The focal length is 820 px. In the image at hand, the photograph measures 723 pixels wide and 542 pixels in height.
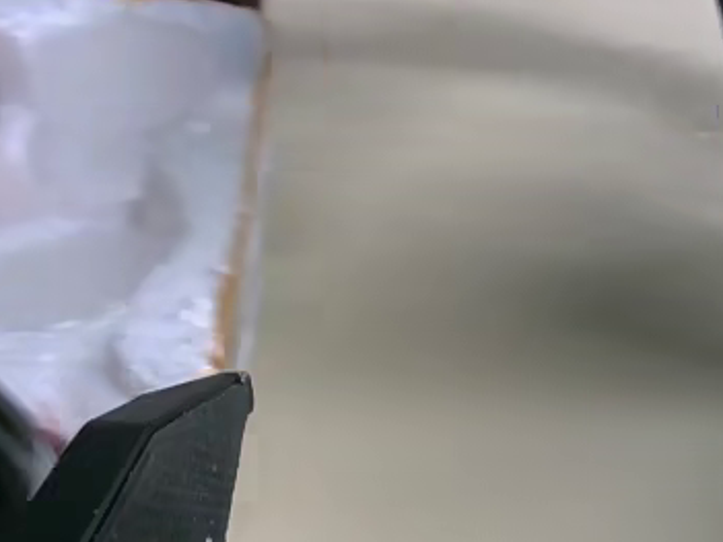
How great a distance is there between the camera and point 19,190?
26.0cm

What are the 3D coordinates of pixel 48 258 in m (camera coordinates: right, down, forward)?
(-0.086, -0.003, 0.238)

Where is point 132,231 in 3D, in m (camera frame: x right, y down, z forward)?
(-0.061, -0.010, 0.231)

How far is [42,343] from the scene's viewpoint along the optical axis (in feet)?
0.604

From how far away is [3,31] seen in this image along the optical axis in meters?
0.280

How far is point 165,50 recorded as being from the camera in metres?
0.280

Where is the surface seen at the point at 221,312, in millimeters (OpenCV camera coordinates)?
(-31, 10, 187)

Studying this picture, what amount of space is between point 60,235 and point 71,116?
50mm

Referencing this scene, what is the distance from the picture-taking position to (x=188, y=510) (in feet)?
0.267

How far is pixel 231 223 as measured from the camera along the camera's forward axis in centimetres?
21.1

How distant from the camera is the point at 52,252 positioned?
0.239 m

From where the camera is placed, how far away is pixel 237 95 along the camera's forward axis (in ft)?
0.834

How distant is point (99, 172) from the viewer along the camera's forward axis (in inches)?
10.13
